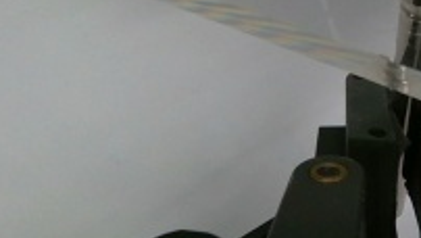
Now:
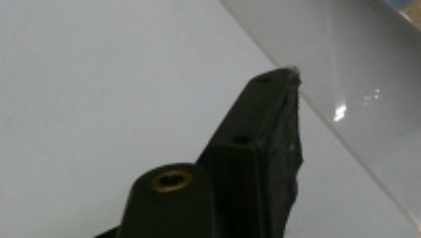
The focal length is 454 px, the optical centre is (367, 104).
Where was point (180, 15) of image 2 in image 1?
out of view
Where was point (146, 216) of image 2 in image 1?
on the gripper
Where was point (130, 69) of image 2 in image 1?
out of view
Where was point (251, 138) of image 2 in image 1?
on the gripper
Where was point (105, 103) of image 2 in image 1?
out of view
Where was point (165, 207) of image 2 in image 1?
on the gripper
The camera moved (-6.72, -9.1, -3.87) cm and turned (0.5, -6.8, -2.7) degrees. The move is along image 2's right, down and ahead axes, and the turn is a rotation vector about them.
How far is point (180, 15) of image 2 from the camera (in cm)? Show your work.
Match in image 1: out of view, so can't triangulate
Depth: about 25.1 cm
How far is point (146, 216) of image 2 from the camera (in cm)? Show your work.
Match in image 1: it moves with the camera, so can't triangulate
Depth: about 6.3 cm
